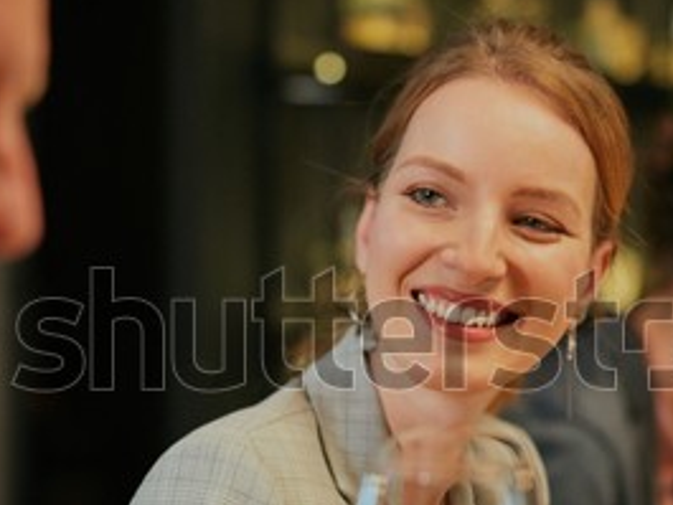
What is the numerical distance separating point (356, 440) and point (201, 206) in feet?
5.18

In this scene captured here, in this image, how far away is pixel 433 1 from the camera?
8.59 feet

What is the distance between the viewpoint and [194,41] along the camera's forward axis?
2529 millimetres

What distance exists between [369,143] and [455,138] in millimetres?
82

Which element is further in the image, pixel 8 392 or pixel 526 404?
pixel 8 392

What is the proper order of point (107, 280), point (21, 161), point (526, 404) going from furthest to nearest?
point (107, 280) → point (526, 404) → point (21, 161)

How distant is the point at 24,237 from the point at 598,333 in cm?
52

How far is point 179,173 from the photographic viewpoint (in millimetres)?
2575

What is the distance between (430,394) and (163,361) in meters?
0.41

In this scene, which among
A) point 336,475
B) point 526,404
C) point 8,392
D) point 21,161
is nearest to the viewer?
point 21,161

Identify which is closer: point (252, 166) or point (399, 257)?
point (399, 257)

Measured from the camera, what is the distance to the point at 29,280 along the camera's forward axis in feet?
8.01

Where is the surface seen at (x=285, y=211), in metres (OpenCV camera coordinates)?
(-0.08, -0.06, 2.38)

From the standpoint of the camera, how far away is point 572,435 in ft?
3.83

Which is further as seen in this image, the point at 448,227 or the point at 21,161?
the point at 448,227

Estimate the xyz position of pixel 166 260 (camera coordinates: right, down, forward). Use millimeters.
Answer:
(-281, 14, 2531)

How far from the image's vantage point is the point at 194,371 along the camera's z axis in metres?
1.15

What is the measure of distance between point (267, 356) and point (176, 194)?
5.01 ft

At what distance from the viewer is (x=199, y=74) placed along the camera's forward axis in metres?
2.50

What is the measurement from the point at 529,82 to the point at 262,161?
5.08ft

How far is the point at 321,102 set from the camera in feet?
6.91

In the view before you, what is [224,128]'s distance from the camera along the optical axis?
2.48 m

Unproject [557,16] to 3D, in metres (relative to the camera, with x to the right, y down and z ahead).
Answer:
(0.41, -0.44, 2.83)
